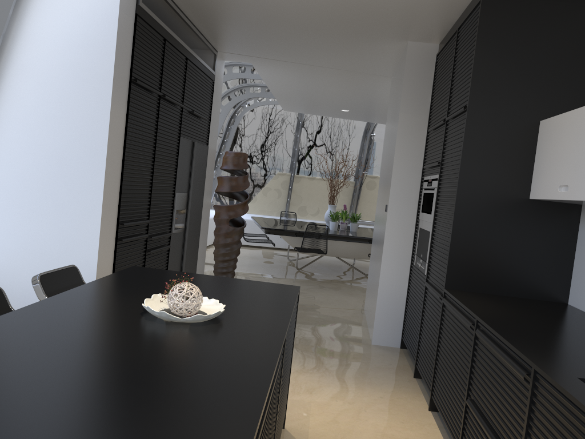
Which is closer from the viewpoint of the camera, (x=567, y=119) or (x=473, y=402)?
(x=473, y=402)

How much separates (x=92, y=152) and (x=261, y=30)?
2.24 meters

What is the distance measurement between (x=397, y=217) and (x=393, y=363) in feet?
4.40

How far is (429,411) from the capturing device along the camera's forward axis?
3487mm

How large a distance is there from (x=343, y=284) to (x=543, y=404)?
6124 millimetres

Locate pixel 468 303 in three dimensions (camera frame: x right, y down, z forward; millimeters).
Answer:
(1040, 497, 2989)

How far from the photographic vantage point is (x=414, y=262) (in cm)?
472

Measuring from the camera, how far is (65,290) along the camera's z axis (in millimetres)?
2696

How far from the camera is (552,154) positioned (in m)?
3.08

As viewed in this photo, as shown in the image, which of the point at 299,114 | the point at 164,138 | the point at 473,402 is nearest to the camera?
the point at 473,402

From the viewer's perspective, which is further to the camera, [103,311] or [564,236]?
[564,236]

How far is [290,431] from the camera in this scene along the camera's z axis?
2.97 metres

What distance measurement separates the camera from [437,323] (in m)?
3.56

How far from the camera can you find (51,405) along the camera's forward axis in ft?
3.87

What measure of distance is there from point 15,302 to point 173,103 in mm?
2144

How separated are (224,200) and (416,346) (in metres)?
8.04

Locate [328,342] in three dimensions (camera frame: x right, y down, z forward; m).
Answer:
(0.34, 1.17, 4.84)

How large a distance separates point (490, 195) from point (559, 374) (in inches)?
68.5

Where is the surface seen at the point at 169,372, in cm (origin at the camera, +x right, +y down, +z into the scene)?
(-35, 44, 146)

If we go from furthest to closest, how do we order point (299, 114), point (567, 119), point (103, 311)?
point (299, 114), point (567, 119), point (103, 311)

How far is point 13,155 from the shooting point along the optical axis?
354 centimetres

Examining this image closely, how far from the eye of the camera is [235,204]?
6.76 m

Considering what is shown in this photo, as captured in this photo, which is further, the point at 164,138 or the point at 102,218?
the point at 164,138
